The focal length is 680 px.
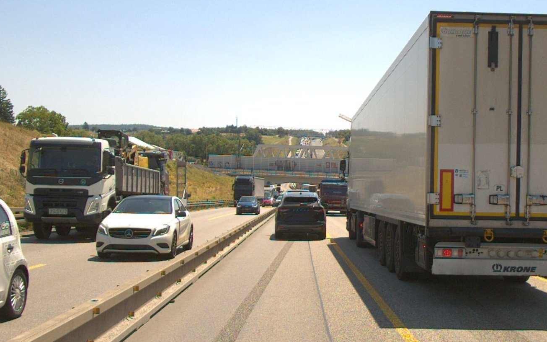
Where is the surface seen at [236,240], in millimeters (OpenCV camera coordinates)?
(-1061, 1912, 19462)

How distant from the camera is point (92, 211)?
22014 mm

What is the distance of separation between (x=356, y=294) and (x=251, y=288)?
5.91 feet

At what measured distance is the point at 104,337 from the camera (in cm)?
643

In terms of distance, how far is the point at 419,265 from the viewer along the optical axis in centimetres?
1134

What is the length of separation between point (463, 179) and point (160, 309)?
4.26 metres

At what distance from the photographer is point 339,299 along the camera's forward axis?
32.0 ft

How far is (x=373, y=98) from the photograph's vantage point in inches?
654

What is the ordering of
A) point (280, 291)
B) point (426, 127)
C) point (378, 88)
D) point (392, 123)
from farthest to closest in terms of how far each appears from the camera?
point (378, 88) > point (392, 123) > point (280, 291) > point (426, 127)

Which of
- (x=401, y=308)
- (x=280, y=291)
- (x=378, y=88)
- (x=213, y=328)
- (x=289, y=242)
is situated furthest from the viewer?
(x=289, y=242)

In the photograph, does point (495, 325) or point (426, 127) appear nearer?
point (495, 325)

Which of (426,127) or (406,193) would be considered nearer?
(426,127)

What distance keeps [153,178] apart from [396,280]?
18.6 m

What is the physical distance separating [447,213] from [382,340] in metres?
2.46

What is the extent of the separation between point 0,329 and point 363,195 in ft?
41.4

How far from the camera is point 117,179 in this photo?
76.0 ft

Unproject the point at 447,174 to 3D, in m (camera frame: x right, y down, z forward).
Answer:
(2.33, 0.04, 8.92)

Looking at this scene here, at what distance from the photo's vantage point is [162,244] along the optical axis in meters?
16.1

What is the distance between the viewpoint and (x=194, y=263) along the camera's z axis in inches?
476

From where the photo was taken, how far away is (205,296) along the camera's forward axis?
1003 centimetres

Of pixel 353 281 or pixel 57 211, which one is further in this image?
pixel 57 211

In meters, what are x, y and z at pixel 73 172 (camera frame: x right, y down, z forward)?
(-6.46, 0.06, 22.39)

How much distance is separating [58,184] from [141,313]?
50.4 ft
